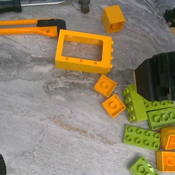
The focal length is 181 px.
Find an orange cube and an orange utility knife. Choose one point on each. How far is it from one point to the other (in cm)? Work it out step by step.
Orange cube: at (113, 18), depth ≈ 34.7 cm
Orange utility knife: at (22, 26), depth ≈ 34.5 cm
Gap in the image plane ≈ 17.6 cm
Depth gap = 34.7 − 34.5 = 0.2 cm
Total distance = √(gap in the image plane² + depth gap²) = √(17.6² + 0.2²) = 17.6 cm
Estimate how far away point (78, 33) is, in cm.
32.8
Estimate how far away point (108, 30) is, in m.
0.37
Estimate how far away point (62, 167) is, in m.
0.29
